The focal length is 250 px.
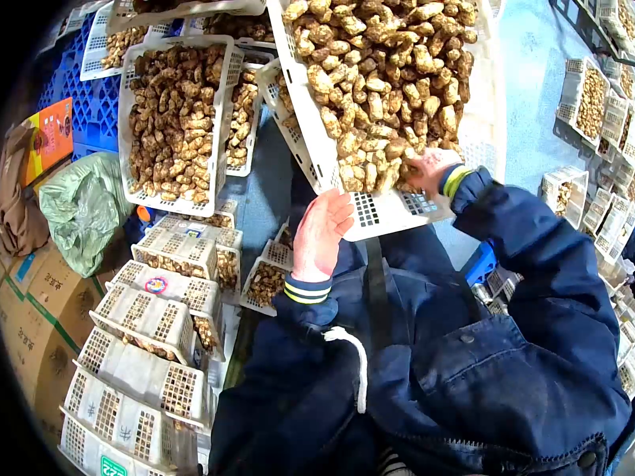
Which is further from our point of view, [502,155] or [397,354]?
[502,155]

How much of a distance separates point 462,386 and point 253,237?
1.172 metres

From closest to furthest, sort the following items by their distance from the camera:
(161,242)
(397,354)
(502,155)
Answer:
(397,354) → (502,155) → (161,242)

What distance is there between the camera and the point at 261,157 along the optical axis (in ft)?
3.432

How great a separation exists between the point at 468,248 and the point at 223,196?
1437 millimetres

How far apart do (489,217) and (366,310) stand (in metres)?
0.250

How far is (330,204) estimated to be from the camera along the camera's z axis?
15.09 inches

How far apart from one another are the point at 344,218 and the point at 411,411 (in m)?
0.301

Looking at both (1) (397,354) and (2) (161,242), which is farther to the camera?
(2) (161,242)

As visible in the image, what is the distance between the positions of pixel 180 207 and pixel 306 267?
49.4 centimetres

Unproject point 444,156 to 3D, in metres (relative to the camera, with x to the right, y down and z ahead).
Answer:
(0.222, -0.149, 0.377)

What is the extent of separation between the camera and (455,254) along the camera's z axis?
1351mm

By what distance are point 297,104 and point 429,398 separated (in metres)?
0.405

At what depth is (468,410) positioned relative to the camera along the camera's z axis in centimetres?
12.2

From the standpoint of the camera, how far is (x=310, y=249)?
1.108 feet

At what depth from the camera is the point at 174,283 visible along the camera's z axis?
2.357 ft

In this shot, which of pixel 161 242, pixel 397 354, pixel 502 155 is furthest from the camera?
pixel 161 242

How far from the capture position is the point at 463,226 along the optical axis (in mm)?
361

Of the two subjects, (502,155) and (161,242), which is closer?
(502,155)

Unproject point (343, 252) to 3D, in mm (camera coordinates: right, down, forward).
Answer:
(64, 34, 589)

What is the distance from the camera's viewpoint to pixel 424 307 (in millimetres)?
371

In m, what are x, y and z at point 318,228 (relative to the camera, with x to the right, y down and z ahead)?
(0.002, -0.013, 0.340)

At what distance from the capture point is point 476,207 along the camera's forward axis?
0.307 m
